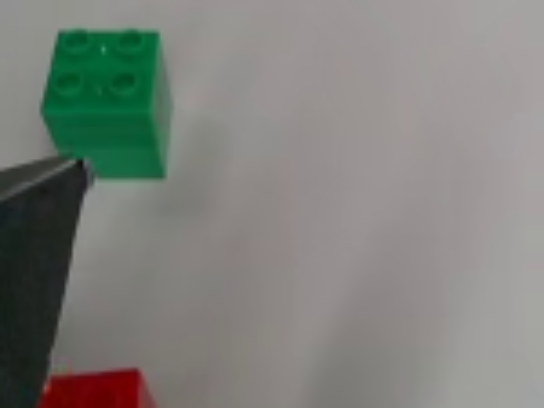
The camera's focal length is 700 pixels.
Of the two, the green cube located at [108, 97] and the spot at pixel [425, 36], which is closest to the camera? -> the green cube located at [108, 97]
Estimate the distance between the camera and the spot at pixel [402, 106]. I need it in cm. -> 23.2 cm
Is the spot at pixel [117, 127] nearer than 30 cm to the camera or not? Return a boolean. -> true
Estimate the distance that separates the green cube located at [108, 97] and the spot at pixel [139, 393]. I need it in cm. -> 8.0 cm
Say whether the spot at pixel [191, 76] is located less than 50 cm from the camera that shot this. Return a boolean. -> true
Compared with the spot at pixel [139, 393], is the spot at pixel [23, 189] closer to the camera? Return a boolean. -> true
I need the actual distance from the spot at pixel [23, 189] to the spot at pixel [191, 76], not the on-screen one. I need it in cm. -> 16.4 cm
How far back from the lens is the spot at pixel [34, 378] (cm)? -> 8.3 cm
